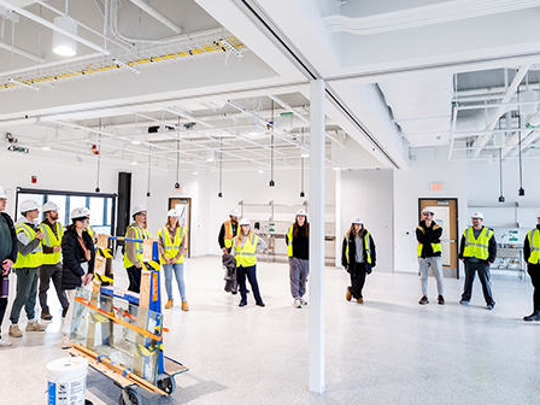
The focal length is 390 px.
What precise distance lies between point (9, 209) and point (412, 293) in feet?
28.6

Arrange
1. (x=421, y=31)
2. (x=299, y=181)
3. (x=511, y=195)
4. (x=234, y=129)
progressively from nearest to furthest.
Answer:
(x=421, y=31), (x=234, y=129), (x=511, y=195), (x=299, y=181)

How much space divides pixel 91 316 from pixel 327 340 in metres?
2.60

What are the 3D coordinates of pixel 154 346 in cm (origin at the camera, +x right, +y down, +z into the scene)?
(-81, 100, 260)

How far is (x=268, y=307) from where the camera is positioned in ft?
19.4

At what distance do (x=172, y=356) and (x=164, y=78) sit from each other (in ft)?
9.27

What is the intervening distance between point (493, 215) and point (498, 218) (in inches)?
5.4

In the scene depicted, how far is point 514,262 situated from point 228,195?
8.27 meters

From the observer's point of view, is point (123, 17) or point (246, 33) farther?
point (123, 17)

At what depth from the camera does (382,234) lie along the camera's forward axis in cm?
1044

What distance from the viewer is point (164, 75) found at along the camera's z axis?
412 centimetres

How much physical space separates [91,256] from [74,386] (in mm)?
2685

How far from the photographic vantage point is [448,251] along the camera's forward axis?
33.0 ft

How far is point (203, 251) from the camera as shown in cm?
1295

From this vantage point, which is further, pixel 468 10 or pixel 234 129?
pixel 234 129

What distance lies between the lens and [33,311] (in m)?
4.18

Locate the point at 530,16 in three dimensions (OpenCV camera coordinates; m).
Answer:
(1.76, -1.27, 3.01)

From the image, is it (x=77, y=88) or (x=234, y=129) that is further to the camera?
(x=234, y=129)

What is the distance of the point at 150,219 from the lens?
1302 centimetres

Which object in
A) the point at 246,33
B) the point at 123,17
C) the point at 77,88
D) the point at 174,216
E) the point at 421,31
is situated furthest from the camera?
the point at 174,216

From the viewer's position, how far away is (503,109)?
5.40 metres

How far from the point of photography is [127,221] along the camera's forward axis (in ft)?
39.9

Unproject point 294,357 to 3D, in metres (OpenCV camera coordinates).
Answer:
(0.22, 1.52, 3.81)
